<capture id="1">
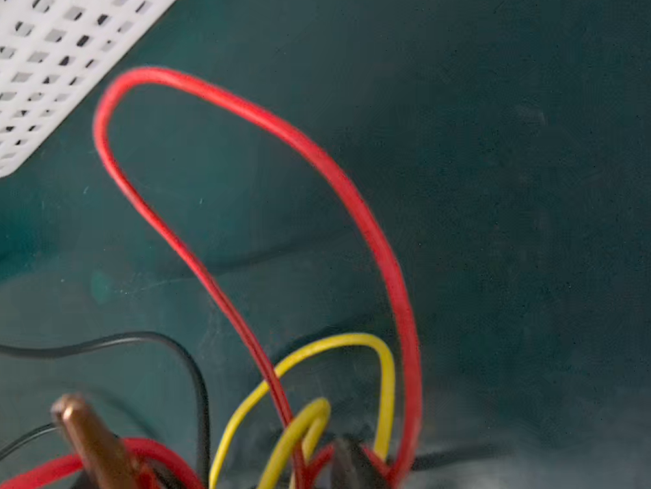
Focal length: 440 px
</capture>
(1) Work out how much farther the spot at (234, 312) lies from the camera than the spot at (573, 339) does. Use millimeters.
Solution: ~31 millimeters
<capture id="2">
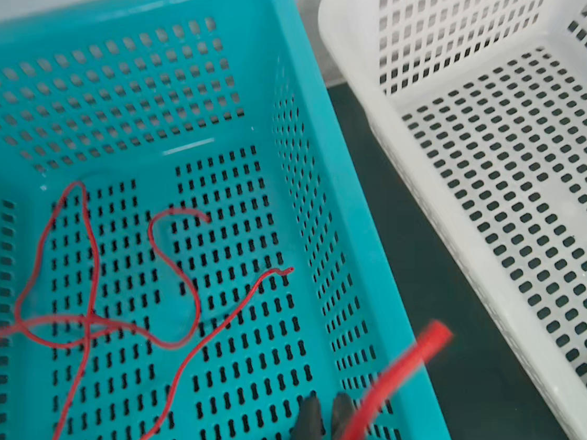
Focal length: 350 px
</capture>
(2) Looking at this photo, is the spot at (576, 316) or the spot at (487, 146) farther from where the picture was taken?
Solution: The spot at (487, 146)
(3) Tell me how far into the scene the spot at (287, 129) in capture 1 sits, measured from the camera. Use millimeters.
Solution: ~150 millimeters
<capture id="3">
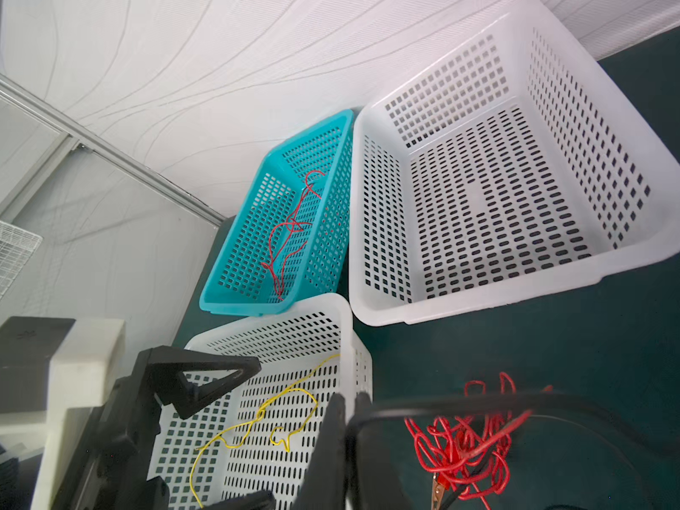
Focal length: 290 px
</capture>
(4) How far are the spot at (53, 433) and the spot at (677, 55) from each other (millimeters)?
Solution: ~598 millimeters
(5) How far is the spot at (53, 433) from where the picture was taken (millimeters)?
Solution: ~137 millimeters
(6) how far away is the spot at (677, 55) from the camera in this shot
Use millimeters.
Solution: ~293 millimeters
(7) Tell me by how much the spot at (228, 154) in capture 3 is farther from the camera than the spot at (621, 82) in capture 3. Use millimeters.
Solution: ~358 millimeters
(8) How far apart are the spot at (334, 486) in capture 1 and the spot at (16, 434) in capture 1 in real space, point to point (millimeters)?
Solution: ~212 millimeters
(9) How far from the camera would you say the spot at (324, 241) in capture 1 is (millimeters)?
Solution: ~151 millimeters
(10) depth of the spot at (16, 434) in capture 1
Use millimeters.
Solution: ~204 millimeters
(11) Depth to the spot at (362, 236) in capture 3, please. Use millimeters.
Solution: ~344 millimeters
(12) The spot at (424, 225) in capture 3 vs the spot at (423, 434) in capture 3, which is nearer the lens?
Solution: The spot at (423, 434) in capture 3
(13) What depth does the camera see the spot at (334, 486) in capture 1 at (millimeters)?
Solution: ~77 millimeters
